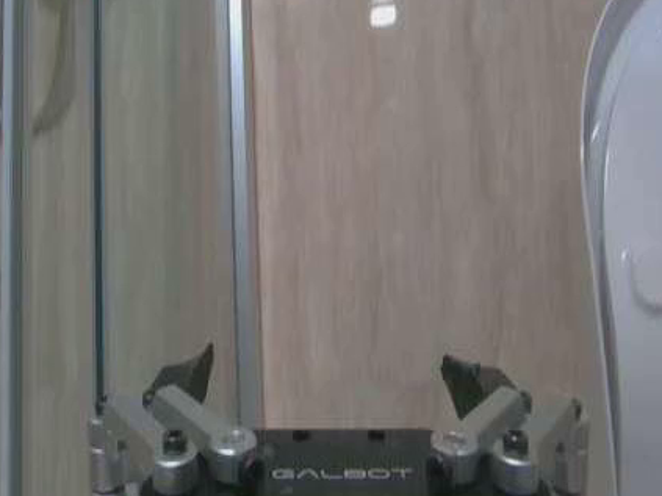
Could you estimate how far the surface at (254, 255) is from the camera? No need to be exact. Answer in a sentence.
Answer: The scene depth at the surface at (254, 255) is 799 mm.
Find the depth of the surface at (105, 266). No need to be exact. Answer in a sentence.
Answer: In camera coordinates, the surface at (105, 266) has a depth of 446 mm.
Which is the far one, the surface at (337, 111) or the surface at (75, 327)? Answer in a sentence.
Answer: Of the pair the surface at (337, 111) and the surface at (75, 327), the one farther out is the surface at (337, 111).
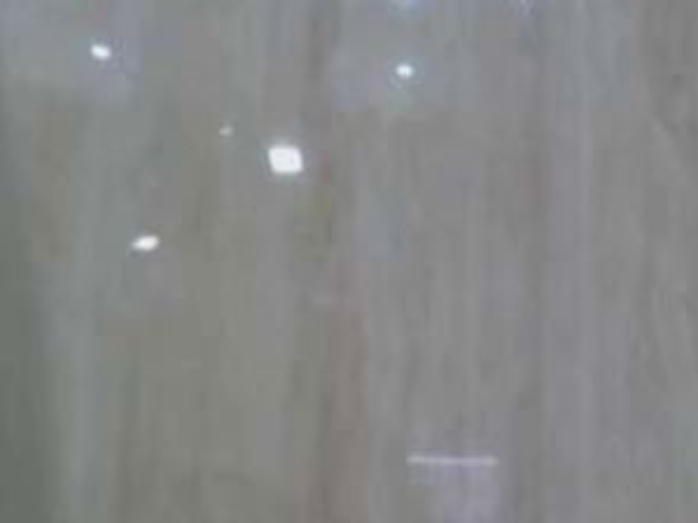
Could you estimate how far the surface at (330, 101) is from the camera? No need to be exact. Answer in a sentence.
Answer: The scene depth at the surface at (330, 101) is 416 mm.
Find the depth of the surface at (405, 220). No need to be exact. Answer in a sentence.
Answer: In camera coordinates, the surface at (405, 220) has a depth of 393 mm.
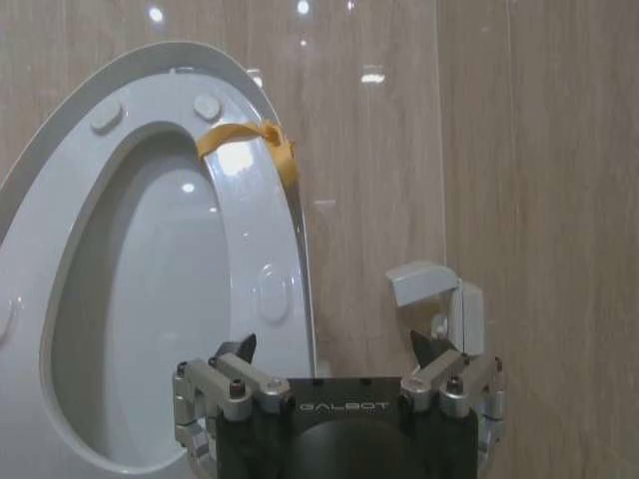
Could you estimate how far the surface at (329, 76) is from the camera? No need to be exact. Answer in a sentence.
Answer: The scene depth at the surface at (329, 76) is 687 mm.
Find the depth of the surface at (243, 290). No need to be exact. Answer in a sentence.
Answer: In camera coordinates, the surface at (243, 290) has a depth of 326 mm.
